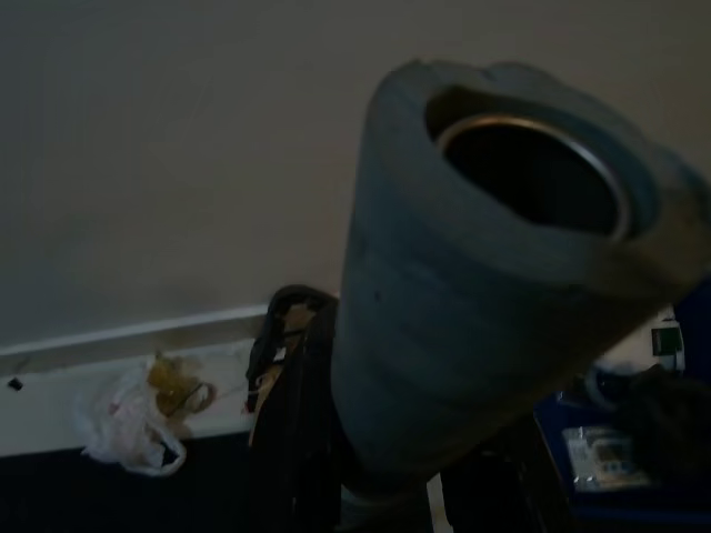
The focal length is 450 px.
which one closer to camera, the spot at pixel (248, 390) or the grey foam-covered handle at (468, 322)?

grey foam-covered handle at (468, 322)

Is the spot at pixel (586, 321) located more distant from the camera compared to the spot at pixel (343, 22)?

no

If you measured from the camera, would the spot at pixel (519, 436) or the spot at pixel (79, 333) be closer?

spot at pixel (519, 436)

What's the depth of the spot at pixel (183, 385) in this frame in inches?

27.3

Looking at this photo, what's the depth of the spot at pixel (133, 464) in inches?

25.0

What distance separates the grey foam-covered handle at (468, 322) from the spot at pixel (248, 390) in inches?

26.9

